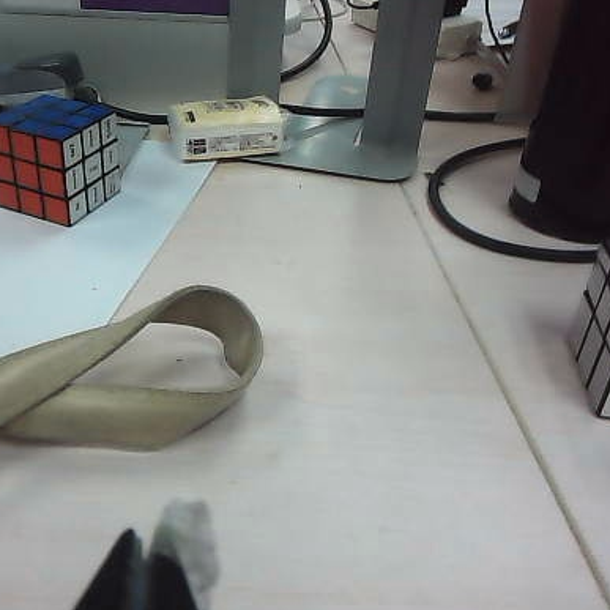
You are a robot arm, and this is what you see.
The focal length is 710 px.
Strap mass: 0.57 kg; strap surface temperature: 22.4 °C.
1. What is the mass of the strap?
0.57 kg
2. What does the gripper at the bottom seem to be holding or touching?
A blurry greyish-white piece, perhaps
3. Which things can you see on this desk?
There are two puzzle cubes, a looped strap, a small pale yellow packet, a monitor stand, black cables, a dark cylindrical object and a sheet of white paper.
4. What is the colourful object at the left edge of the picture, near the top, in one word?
Cube
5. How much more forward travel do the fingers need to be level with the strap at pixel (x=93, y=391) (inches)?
6.1
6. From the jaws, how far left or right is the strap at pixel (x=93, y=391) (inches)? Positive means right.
-1.6
